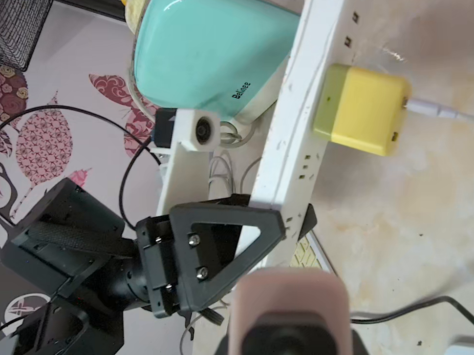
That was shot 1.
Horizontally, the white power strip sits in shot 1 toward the right.
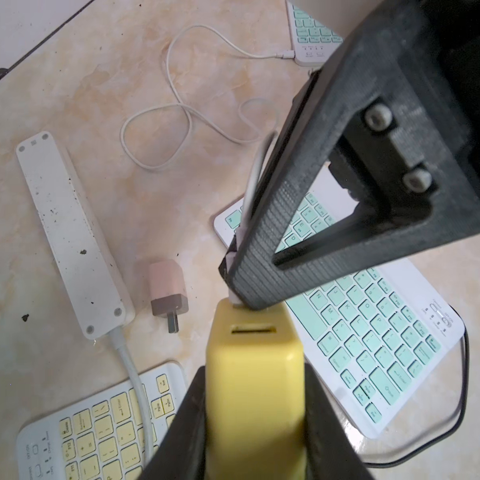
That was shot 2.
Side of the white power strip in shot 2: left.
